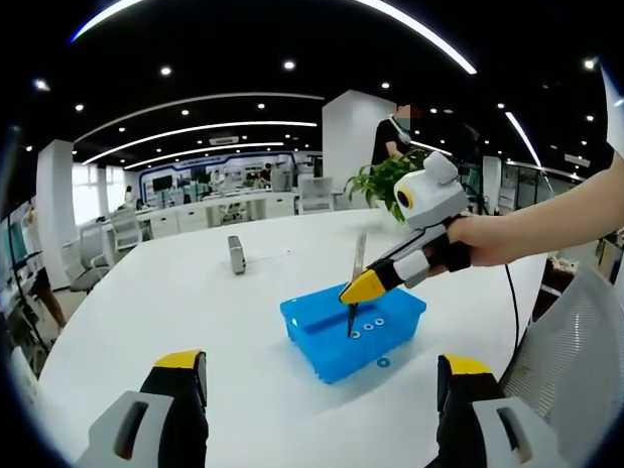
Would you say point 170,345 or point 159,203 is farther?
point 159,203

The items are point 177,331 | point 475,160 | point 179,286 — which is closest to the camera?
point 177,331

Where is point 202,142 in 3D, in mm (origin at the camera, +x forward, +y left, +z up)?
(4576, 2811, 2371)

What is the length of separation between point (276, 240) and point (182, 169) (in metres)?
5.317

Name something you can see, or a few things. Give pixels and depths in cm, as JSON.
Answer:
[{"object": "leafy green potted plant", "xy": [381, 176], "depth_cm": 73.4}]

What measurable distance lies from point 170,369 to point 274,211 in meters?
2.745

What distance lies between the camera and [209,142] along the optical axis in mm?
4613

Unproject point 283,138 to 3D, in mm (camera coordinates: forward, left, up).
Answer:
(4913, 721, 2378)

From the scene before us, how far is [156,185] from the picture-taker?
3.866 m

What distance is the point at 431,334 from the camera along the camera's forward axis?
25.2 cm

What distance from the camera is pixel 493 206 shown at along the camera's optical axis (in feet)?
13.324

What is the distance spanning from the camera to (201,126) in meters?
3.754

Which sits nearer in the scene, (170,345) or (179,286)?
(170,345)

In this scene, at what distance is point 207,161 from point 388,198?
521.5 cm

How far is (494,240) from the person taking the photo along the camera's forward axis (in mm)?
162

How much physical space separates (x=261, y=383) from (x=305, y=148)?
537.4cm

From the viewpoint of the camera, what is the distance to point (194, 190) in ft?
15.212

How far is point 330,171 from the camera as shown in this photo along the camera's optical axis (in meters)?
3.551
